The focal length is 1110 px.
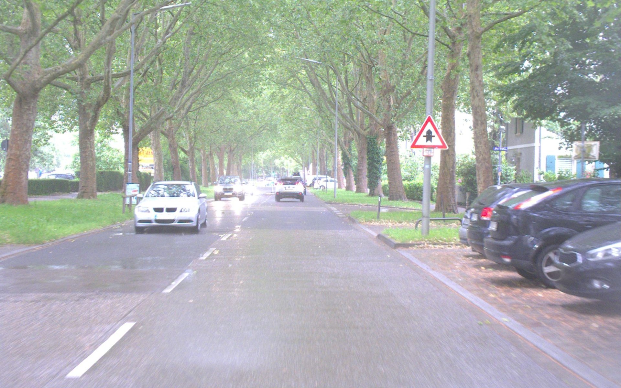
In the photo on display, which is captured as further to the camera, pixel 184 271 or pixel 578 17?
pixel 578 17

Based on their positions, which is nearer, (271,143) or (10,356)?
(10,356)

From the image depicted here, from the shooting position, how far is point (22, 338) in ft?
34.5

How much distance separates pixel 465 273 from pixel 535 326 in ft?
19.5

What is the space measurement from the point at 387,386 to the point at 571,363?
1765 millimetres

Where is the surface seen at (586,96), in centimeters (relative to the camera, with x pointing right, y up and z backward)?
(879, 293, -3501)

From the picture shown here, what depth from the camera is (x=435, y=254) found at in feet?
68.5

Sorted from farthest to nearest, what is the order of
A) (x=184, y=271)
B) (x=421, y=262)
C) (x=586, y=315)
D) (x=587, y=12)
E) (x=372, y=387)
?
1. (x=587, y=12)
2. (x=421, y=262)
3. (x=184, y=271)
4. (x=586, y=315)
5. (x=372, y=387)

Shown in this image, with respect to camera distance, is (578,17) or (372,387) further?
(578,17)

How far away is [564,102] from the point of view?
137 ft

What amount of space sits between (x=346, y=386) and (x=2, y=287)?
815cm

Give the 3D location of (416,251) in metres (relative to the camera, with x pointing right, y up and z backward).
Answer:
(2.18, -1.22, -22.26)

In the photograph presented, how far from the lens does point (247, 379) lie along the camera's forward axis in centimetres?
829

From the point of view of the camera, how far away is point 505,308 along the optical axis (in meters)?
12.7

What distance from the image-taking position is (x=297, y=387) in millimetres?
8063

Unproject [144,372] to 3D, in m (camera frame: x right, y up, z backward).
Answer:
(-1.30, -1.43, -8.76)

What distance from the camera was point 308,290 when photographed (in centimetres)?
1496

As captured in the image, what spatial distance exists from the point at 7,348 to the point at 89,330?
1.09 m

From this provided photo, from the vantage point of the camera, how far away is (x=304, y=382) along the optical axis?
324 inches

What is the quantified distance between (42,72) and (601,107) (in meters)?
18.9

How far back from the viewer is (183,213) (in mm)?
30588

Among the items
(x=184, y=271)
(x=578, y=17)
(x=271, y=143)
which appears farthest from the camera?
(x=578, y=17)

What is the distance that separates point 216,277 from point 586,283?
5883mm
